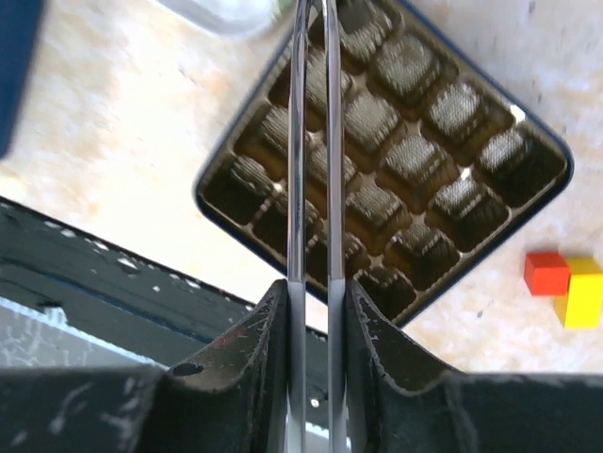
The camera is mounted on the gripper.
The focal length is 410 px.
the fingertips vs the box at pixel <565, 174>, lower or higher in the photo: lower
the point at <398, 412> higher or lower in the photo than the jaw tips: lower
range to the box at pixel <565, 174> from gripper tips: 17.8 centimeters
